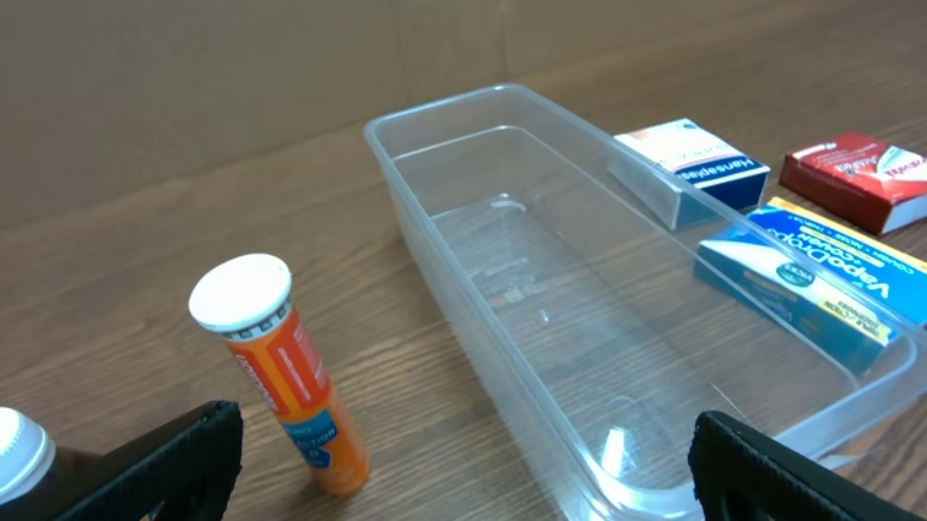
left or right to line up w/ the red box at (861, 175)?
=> right
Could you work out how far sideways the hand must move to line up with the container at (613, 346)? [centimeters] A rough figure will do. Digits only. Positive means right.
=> 9
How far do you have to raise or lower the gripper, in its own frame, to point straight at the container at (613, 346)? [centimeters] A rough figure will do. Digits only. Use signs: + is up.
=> -10
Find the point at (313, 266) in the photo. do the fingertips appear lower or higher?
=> Lower
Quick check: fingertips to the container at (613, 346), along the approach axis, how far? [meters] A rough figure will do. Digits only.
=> 0.17
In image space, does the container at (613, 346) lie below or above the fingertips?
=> Above
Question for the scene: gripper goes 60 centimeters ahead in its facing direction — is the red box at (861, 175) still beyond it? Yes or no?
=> No
